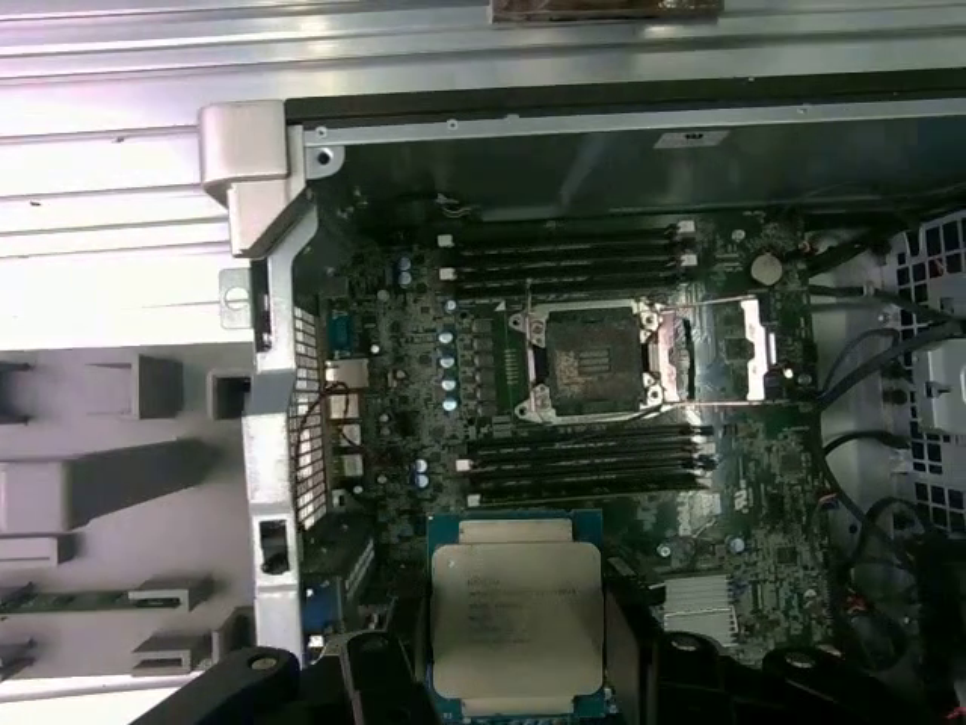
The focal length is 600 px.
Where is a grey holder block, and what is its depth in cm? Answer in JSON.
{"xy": [142, 388], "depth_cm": 34.7}
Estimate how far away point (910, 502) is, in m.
0.386
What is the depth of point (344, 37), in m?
0.400
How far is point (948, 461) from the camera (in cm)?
35.7
